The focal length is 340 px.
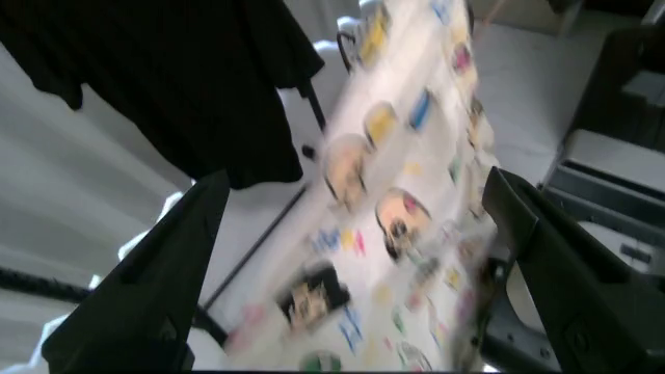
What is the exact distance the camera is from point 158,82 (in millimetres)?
635

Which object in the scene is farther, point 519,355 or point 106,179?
point 106,179

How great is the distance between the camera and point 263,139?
77.6 cm

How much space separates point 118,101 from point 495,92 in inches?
51.32

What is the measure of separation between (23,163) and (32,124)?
132 millimetres

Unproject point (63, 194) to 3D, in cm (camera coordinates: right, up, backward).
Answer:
(-94.3, -2.1, -118.7)

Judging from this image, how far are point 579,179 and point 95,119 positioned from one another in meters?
1.360

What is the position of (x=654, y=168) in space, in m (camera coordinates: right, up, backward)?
(0.387, 0.024, -0.399)

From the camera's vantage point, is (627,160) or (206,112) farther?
(206,112)

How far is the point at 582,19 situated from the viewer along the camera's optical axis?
4.716 ft

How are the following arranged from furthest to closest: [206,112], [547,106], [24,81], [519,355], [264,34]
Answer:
[547,106]
[24,81]
[206,112]
[264,34]
[519,355]

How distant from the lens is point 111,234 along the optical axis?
4.615ft

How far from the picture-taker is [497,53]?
4.727 feet

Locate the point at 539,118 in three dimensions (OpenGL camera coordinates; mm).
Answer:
(793, 264, -1266)

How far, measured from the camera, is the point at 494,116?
1304 mm

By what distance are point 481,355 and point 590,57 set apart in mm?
1491

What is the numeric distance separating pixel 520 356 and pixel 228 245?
42.78 inches

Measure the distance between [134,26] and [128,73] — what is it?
113 mm

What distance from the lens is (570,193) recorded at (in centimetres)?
43.0

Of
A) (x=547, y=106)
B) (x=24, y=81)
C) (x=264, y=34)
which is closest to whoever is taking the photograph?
(x=264, y=34)

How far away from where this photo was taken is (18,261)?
1145 millimetres

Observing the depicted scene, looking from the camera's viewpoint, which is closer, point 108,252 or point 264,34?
point 264,34

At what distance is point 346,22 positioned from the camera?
5.805 ft
